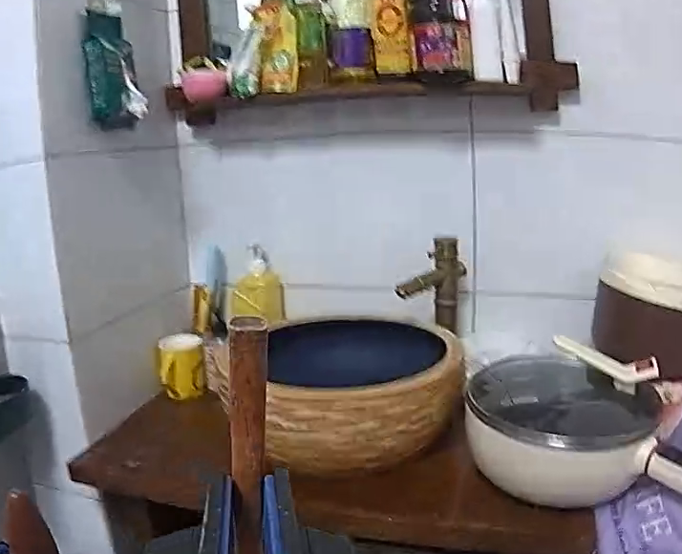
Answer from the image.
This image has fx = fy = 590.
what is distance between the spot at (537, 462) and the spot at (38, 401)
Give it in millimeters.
around 808 mm
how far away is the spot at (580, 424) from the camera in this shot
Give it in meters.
around 0.674 m
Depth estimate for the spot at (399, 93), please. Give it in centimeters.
around 98.6 cm
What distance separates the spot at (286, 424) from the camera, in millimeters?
around 756 mm
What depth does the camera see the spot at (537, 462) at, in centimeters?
around 66.5 cm
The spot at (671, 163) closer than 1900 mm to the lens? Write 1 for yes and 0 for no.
1
